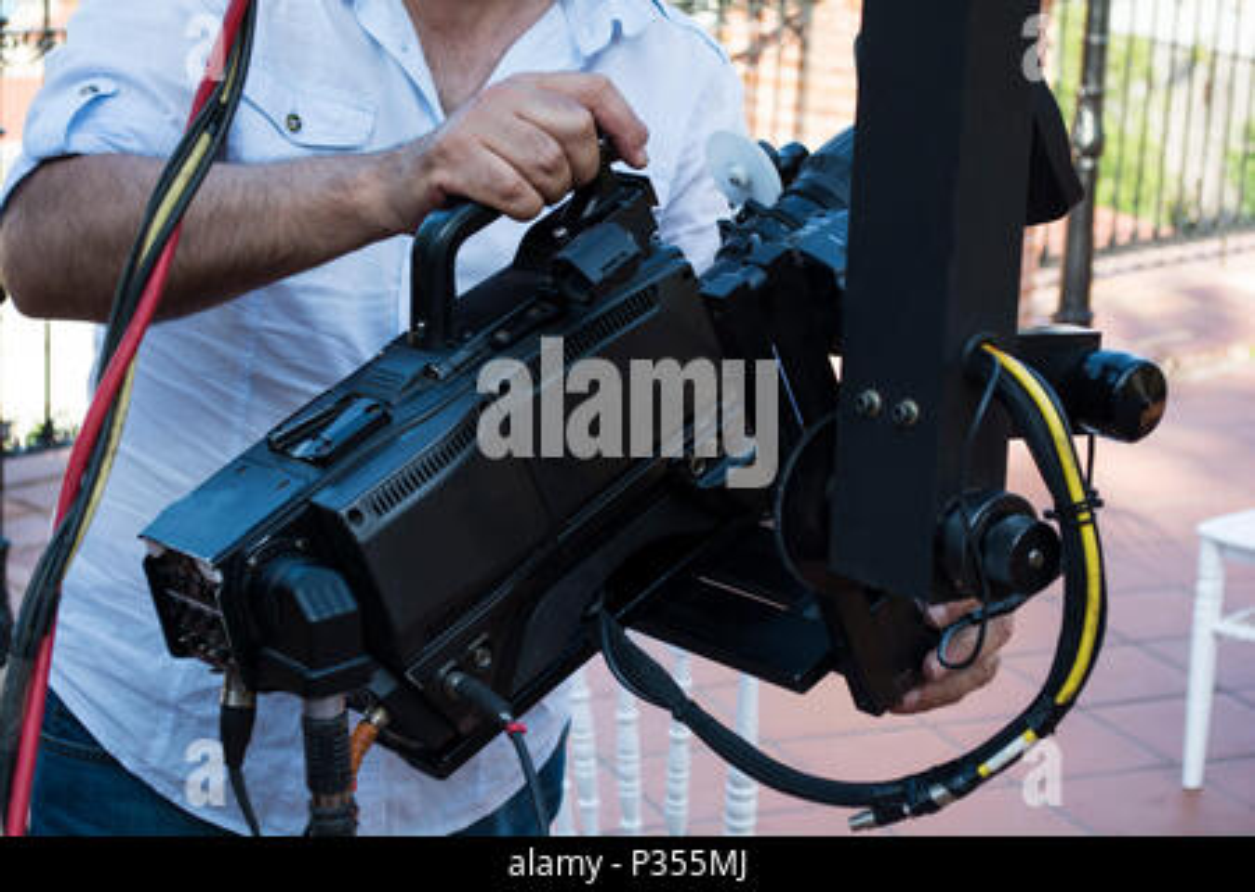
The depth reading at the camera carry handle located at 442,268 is 1.40 metres.
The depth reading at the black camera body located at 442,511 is 1.35 metres.
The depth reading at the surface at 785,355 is 1.36 metres.
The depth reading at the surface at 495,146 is 1.43 metres.
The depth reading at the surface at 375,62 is 1.81 metres.
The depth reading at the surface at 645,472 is 1.44 metres.
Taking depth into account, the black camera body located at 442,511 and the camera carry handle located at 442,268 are 0.14 metres apart.
